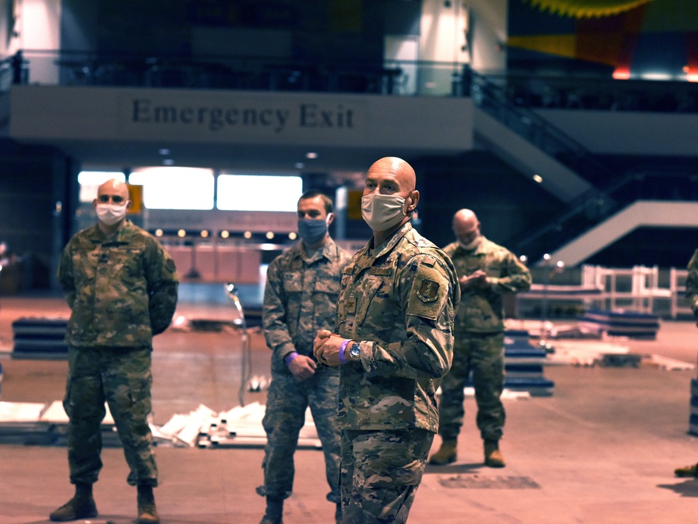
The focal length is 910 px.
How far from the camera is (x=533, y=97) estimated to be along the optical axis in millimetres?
23047

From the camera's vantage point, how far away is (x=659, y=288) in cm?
2403

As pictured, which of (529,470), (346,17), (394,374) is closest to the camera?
(394,374)

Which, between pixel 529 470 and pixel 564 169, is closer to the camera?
pixel 529 470

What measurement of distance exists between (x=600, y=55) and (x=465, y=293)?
807 inches

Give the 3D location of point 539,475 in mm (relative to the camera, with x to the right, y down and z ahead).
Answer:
(1386, 1545, 6602)

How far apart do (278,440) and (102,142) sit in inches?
695

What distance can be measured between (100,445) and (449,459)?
2816 mm

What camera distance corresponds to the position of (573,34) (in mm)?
25406

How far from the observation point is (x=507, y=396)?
997cm

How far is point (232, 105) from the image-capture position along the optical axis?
20453 millimetres

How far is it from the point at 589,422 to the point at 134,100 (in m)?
14.4

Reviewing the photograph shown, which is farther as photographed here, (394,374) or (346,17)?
(346,17)

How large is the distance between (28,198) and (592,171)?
14564 mm

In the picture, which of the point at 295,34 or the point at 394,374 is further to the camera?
the point at 295,34

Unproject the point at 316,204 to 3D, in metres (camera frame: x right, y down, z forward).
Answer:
(-0.19, -0.33, 5.20)

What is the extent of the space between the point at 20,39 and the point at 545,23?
1382 cm

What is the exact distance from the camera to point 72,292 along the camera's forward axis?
5.32 m

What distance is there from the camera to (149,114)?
2027 cm

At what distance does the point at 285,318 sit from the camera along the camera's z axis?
5191mm

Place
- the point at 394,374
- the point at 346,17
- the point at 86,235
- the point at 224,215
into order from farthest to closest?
the point at 224,215, the point at 346,17, the point at 86,235, the point at 394,374

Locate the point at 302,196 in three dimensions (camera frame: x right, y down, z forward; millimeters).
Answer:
(-273, -385, 5344)

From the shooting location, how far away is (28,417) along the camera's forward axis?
284 inches
